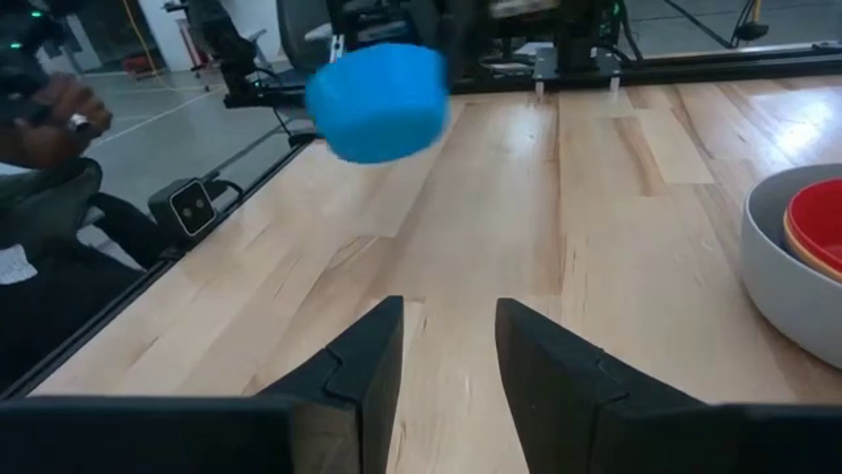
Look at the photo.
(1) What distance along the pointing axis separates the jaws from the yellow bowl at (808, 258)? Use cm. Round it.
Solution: Something like 9 cm.
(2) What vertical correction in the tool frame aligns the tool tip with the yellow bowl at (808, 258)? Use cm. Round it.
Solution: In the gripper's frame, the vertical correction needed to align with the yellow bowl at (808, 258) is 3 cm down.
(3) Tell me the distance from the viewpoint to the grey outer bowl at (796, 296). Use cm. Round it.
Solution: Roughly 21 cm.
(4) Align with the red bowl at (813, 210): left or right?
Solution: For the red bowl at (813, 210), it's right.
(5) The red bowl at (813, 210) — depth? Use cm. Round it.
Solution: Estimated at 25 cm.
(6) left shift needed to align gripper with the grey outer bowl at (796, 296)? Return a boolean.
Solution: False
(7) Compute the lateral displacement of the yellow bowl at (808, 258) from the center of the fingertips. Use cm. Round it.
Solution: From here, 18 cm right.
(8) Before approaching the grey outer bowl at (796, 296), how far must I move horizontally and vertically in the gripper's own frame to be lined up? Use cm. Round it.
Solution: Move the gripper 18 cm right and 5 cm down.
